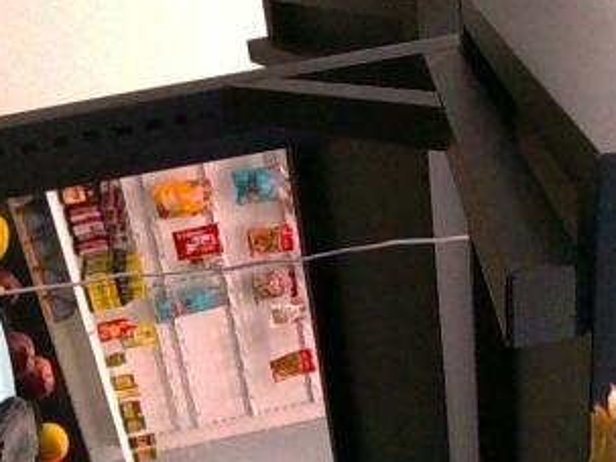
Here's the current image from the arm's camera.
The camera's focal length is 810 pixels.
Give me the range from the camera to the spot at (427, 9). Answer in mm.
770 millimetres
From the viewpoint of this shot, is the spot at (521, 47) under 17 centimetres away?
no
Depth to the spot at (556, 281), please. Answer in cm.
29 centimetres
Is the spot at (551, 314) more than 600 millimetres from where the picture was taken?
no
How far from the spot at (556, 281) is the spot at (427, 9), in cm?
53 centimetres
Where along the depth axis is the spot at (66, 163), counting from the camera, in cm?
65 centimetres
